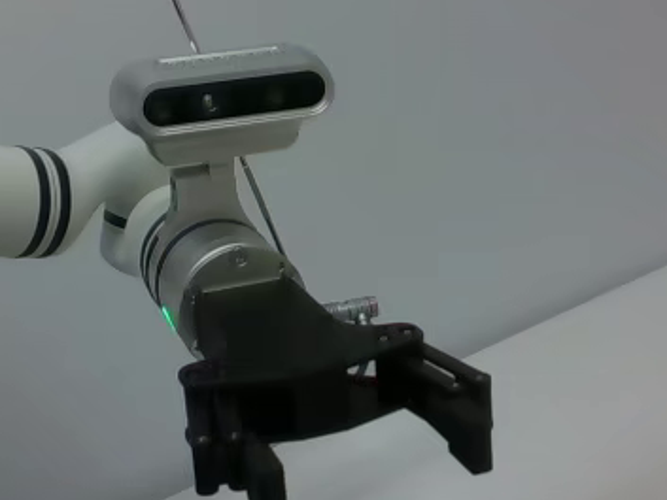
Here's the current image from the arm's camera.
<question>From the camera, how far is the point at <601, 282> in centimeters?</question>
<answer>97.4 cm</answer>
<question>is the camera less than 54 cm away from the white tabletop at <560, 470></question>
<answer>No</answer>
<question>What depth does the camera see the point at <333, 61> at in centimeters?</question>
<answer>92.4 cm</answer>
